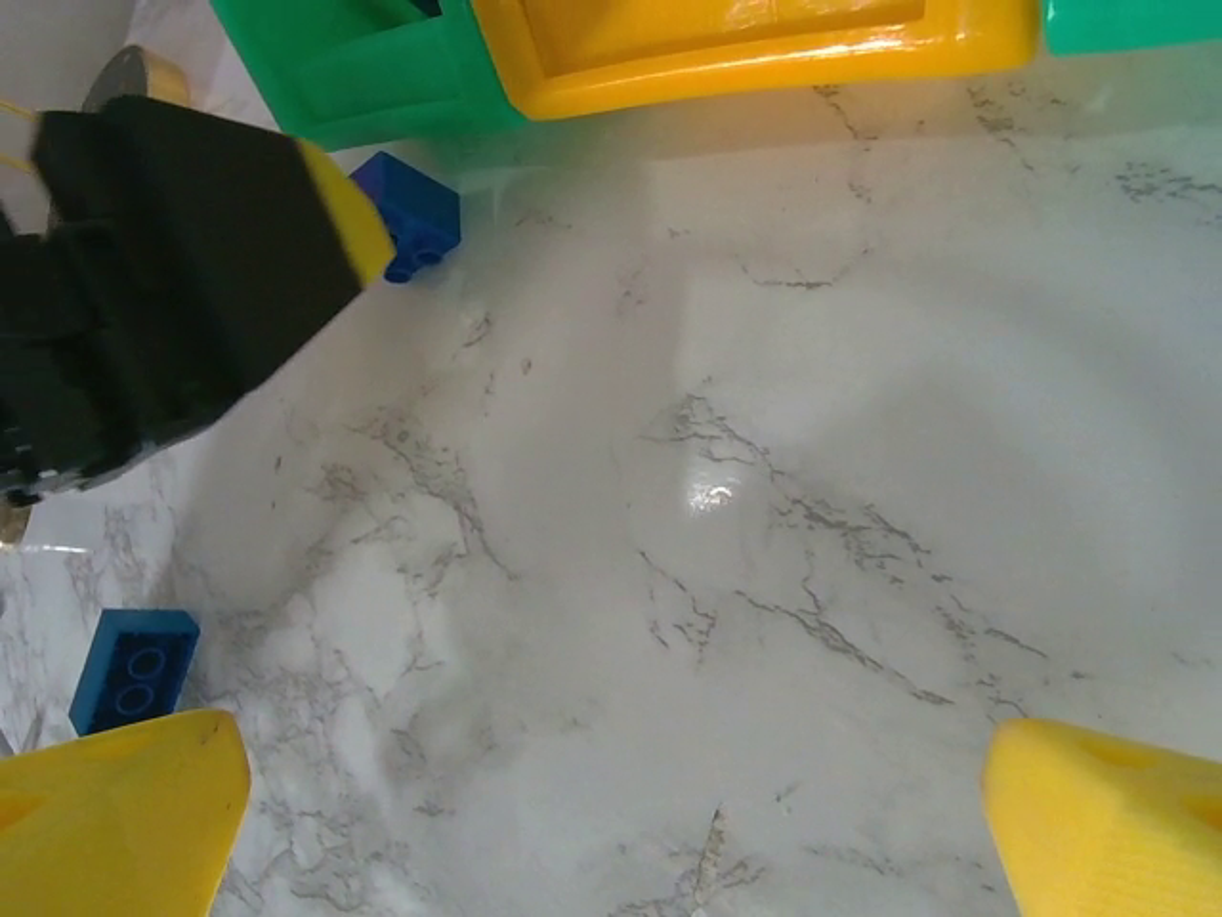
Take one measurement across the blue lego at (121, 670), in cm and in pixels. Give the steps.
Actual size ≈ 3.6 cm
Edge pixels: (88, 659), (180, 689)
Size in the image = sqrt((180 - 88)^2 + (689 - 659)^2) = 97 px
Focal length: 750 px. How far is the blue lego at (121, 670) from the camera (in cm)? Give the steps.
Distance from the camera = focal length * actual size / size in the image = 750 * 3.6 / 97 = 27.8 cm
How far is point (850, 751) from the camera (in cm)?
14.4
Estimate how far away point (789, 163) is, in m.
0.174
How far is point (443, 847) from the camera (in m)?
0.206
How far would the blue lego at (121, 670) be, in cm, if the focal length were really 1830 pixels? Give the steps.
Distance from the camera = focal length * actual size / size in the image = 1830 * 3.6 / 97 = 67.9 cm
